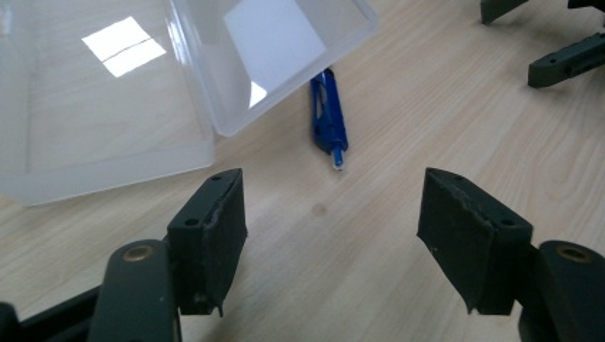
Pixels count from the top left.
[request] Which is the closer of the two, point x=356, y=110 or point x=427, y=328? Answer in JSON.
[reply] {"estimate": "point x=427, y=328"}
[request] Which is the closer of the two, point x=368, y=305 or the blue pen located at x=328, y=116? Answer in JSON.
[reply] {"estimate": "point x=368, y=305"}
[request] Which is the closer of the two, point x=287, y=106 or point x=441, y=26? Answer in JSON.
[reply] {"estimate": "point x=287, y=106"}
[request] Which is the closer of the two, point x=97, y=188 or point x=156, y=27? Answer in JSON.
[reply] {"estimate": "point x=97, y=188"}
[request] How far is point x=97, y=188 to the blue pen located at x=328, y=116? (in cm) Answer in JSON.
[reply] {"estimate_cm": 10.4}
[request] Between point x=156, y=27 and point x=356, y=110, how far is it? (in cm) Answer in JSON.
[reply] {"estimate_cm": 12.3}
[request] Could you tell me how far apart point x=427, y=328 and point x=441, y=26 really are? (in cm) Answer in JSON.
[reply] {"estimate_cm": 22.3}
